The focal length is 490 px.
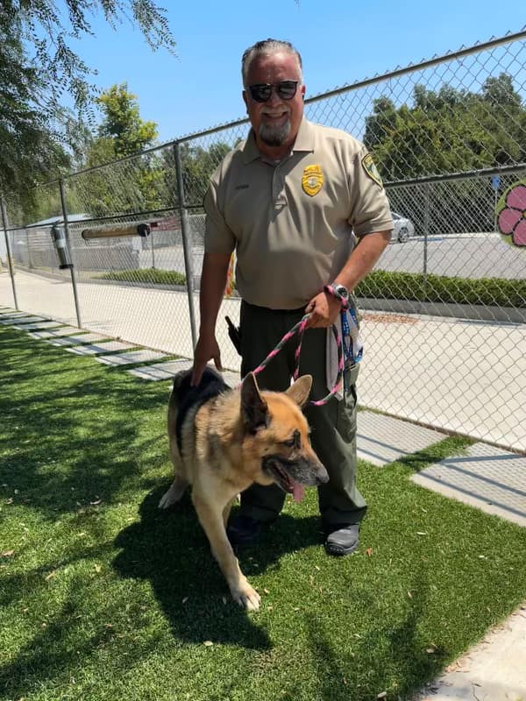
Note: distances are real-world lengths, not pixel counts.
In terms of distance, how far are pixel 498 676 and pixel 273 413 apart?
1460mm

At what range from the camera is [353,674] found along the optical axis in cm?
212

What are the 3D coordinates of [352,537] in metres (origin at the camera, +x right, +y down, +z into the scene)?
(0.54, 1.12, 2.97)

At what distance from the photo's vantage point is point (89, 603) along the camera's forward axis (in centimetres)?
262

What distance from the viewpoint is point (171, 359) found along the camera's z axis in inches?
298

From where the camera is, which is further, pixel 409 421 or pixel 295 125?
pixel 409 421

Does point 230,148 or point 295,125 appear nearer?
point 295,125

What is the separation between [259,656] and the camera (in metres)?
2.25

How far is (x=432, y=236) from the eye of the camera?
7.70 m

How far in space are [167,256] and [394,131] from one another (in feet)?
25.5

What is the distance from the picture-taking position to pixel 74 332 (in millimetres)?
9984

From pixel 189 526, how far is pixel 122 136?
132ft

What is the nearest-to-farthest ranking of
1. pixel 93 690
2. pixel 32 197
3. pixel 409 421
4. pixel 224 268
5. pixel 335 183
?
pixel 93 690 → pixel 335 183 → pixel 224 268 → pixel 409 421 → pixel 32 197

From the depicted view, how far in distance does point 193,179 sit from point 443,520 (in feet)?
16.1

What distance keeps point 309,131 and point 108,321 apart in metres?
9.44

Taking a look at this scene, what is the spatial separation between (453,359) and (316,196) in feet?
17.0

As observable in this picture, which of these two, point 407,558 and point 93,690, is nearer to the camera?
point 93,690

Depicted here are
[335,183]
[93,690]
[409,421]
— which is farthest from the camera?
[409,421]

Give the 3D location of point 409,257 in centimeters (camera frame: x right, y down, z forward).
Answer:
(299, -190, 1005)

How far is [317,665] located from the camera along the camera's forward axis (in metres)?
2.18

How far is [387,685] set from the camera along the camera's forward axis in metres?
2.06

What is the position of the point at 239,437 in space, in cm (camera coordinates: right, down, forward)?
(-11, 43, 242)

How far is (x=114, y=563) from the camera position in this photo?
293 centimetres
